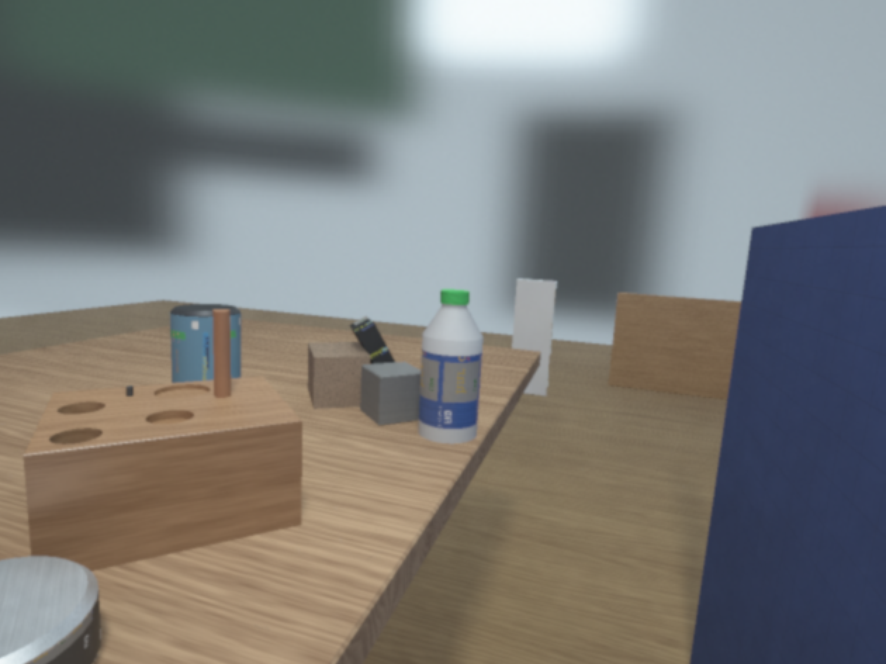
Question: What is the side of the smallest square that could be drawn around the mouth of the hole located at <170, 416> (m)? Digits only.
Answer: 0.029

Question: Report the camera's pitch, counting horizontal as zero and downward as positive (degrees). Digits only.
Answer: 10

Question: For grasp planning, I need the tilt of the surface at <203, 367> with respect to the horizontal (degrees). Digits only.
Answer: 90

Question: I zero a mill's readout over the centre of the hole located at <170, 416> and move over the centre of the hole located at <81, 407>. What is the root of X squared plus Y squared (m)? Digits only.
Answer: 0.065

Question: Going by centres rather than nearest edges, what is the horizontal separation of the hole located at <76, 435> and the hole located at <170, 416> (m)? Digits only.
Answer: 0.053

